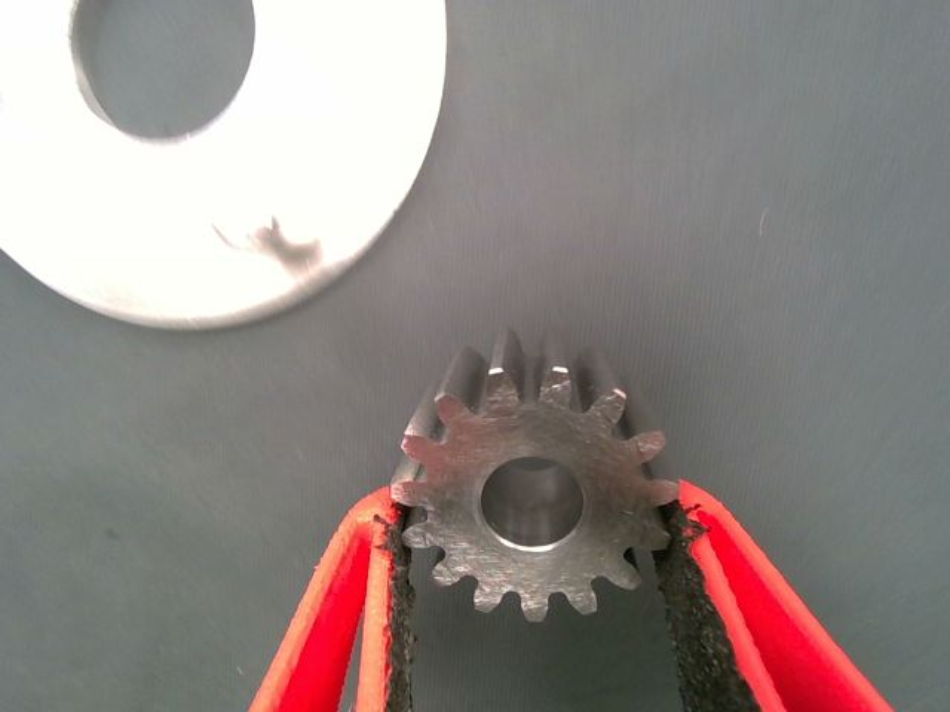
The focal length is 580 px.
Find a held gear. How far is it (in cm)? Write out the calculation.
Pixel: (530, 491)
Edge pixels: (446, 375), (602, 576)
Apparent span = sqrt((602 - 446)**2 + (576 - 375)**2) = 254 px
Actual span ~ 3.8 cm
Distance from the camera = focal length * actual span / apparent span = 580 * 3.8 / 254 = 8.7 cm
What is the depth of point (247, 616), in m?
0.158
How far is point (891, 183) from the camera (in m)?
0.127
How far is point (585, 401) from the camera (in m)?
0.080
